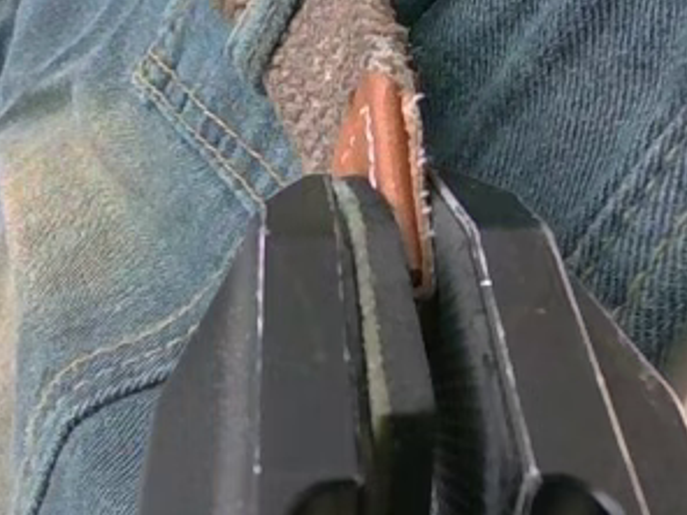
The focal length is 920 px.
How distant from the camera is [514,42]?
114mm

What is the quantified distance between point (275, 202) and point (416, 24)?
6.0cm

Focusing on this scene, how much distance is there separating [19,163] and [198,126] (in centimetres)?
7.5

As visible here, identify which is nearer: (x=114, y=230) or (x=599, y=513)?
(x=599, y=513)

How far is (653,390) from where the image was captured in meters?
0.07

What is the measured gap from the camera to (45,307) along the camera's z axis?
0.591 feet

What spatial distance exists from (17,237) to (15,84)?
69mm

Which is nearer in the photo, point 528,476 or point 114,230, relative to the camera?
point 528,476

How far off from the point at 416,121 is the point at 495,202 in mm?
18

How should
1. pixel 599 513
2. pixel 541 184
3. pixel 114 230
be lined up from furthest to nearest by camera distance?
pixel 114 230, pixel 541 184, pixel 599 513

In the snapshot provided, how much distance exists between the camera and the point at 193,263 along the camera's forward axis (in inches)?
6.20

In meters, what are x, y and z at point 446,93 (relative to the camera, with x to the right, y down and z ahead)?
(0.013, -0.022, 0.120)

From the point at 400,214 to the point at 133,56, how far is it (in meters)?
0.14

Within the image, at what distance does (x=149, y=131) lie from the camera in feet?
0.61

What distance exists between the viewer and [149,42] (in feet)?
0.65

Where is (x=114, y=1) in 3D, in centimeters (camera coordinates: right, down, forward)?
(-5.8, -6.5, 22.5)

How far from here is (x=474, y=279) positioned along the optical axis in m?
0.07

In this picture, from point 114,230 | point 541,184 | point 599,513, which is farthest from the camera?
point 114,230

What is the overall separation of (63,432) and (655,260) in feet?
0.34

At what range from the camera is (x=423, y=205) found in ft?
0.28

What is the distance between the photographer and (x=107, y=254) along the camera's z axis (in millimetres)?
176

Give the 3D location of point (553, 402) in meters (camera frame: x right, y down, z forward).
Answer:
(0.014, 0.010, 0.062)
